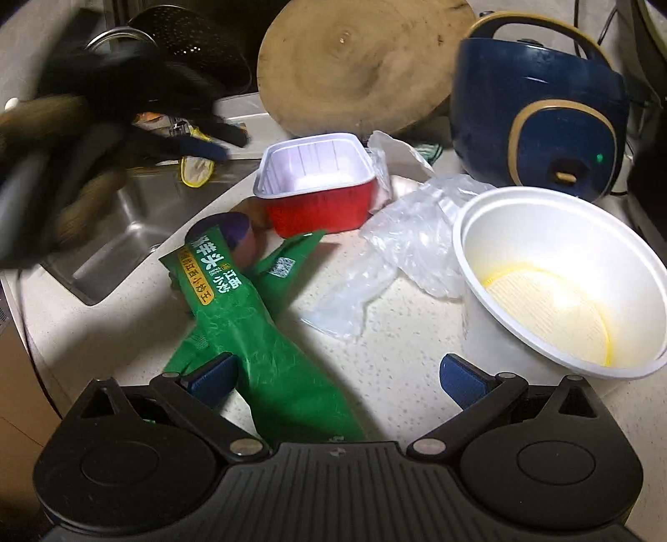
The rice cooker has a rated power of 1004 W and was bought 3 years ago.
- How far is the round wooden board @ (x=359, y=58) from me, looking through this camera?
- 14.9 inches
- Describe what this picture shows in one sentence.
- A gripper holds a green packet over a pale kitchen counter cluttered with plastic containers, a clear bag, a rice cooker and a round wooden board beside a sink.
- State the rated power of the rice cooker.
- 1004 W
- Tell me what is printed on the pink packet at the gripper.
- The packet is green, not pink, and it has Chinese characters printed on it.
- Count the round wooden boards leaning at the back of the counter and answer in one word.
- One
